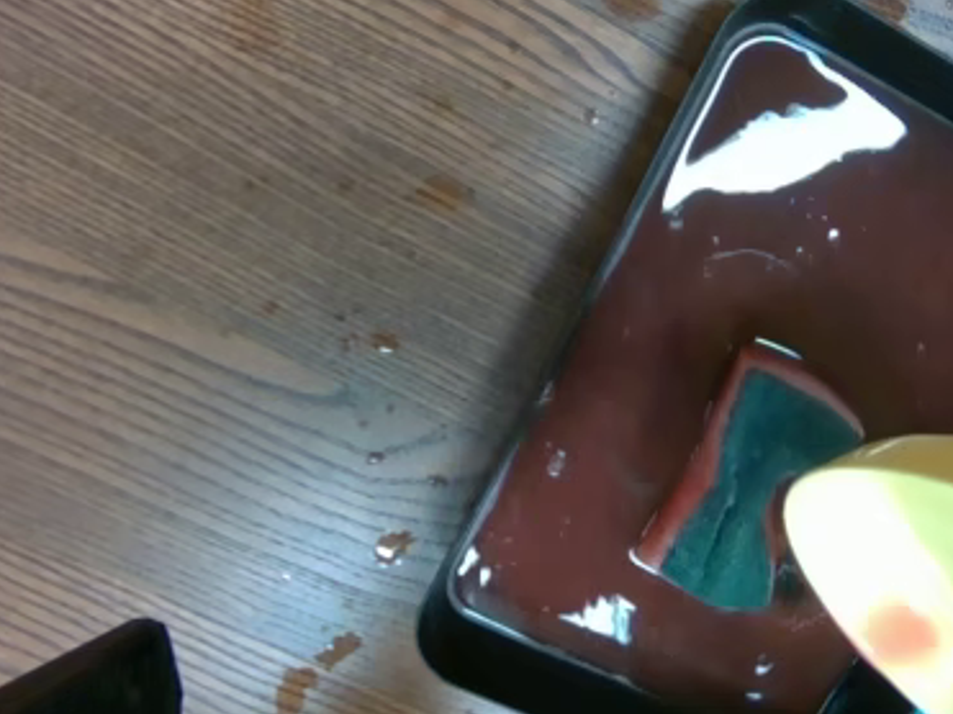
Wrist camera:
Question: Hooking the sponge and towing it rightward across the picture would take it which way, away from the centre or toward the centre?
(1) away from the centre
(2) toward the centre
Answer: (1) away from the centre

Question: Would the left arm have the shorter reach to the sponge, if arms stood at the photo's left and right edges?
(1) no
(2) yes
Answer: (1) no

